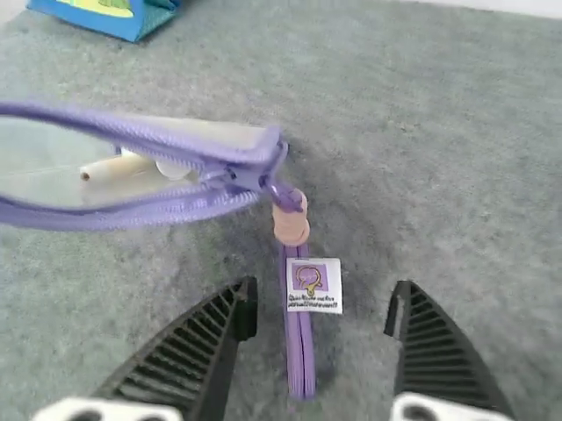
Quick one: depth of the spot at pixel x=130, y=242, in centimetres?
29.5 cm
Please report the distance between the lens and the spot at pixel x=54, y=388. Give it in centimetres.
24.3 cm
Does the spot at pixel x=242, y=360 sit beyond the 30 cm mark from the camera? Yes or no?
no
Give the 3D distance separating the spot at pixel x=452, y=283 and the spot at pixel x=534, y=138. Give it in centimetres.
13.4 cm
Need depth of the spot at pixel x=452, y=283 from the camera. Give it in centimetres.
23.9 cm
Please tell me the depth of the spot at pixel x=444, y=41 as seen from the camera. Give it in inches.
14.4 in
